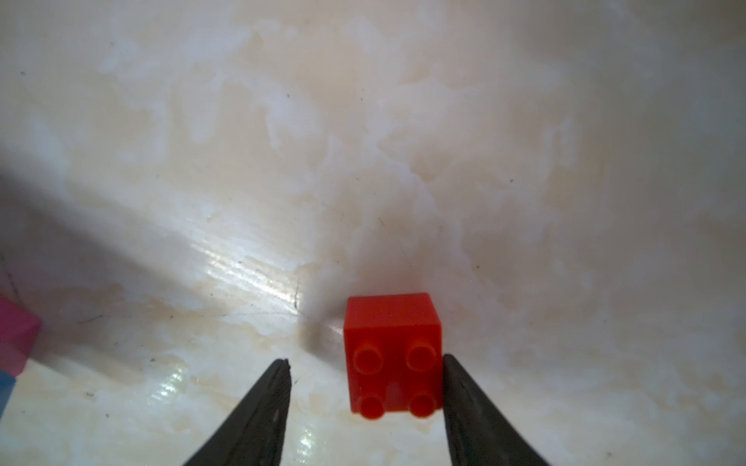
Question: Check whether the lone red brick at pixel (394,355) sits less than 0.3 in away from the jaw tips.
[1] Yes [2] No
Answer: [2] No

